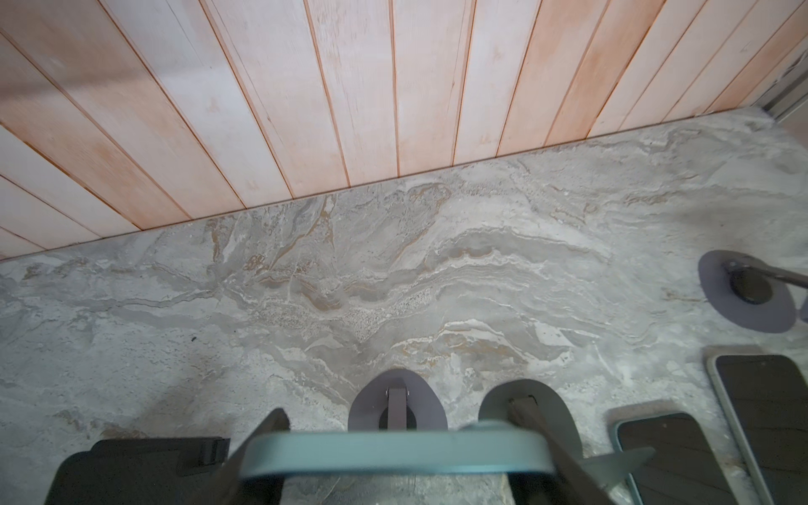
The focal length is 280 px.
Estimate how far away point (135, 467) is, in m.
0.188
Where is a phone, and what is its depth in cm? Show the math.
Location: (680, 477)
Endpoints: (627, 481), (711, 450)
Apparent size = √((711 - 627)² + (481 - 450)²) = 90 px
True size ≈ 7.4 cm
Distance from the camera = focal length × true size / apparent size = 280 × 7.4 / 90 = 23.0 cm
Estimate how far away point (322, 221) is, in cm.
34.5
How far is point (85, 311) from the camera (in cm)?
30.8
